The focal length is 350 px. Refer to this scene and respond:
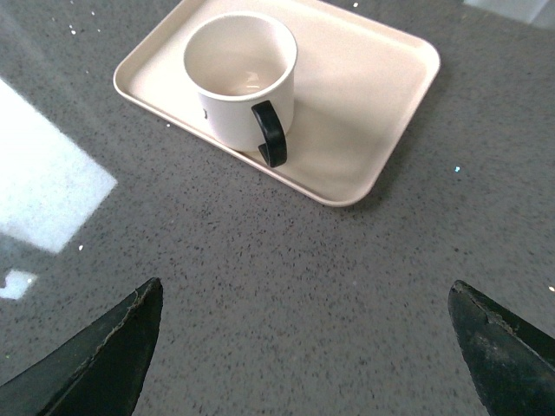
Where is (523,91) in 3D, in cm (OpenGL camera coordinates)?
(25.8, 12.7, -35.9)

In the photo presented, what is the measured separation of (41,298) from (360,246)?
10.99 inches

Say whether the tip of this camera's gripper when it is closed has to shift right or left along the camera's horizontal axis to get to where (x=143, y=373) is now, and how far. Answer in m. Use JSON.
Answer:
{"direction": "left", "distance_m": 0.042}

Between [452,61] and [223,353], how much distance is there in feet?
1.248

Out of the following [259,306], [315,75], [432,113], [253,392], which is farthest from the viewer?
[315,75]

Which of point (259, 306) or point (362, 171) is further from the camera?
point (362, 171)

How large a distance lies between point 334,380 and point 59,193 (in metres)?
0.304

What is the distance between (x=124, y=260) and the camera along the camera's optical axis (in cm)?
30.6

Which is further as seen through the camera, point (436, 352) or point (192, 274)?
point (192, 274)

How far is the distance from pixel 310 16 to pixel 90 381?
445 mm

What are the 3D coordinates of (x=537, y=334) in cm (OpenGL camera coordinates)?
(5.7, -2.7, -7.6)

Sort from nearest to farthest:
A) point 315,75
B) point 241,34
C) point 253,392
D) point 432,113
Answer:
point 253,392 < point 241,34 < point 432,113 < point 315,75

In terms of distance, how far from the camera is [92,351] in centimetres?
6.8

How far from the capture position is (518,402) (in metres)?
0.075

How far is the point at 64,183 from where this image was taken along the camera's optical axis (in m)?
0.339

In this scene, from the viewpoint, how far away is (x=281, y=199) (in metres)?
0.322

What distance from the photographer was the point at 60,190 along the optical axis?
1.105ft

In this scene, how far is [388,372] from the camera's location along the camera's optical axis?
0.261 metres

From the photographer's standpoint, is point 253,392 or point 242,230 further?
point 242,230

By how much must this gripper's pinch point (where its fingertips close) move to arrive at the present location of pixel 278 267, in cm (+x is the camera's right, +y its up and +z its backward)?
(-0.7, -2.5, -19.6)

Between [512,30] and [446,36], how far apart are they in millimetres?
75

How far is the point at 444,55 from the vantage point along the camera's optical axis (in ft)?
1.258

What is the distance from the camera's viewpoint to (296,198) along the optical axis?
32.2 cm

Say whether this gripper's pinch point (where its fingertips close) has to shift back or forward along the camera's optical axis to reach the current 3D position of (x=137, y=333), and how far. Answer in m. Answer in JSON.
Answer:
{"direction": "back", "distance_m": 0.018}

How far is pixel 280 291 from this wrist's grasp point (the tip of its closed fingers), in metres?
0.194

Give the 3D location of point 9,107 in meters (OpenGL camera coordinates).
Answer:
(-0.298, 0.116, -0.380)

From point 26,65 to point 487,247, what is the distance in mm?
531
